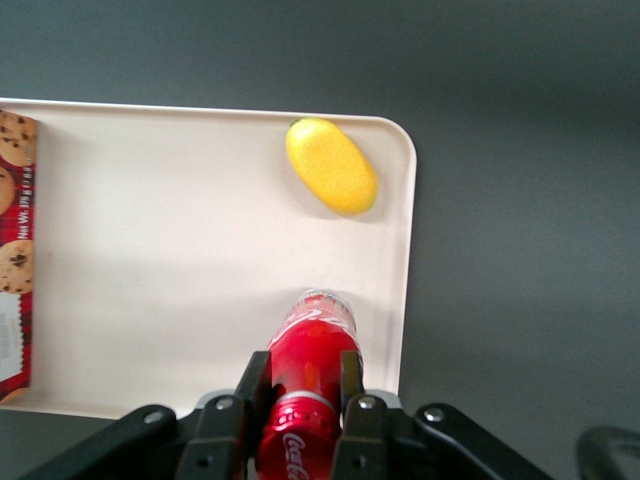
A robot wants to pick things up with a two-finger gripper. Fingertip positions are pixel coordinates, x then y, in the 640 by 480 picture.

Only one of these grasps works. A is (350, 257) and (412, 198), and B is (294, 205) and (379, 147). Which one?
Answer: B

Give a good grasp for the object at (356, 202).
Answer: [[299, 198], [364, 141]]

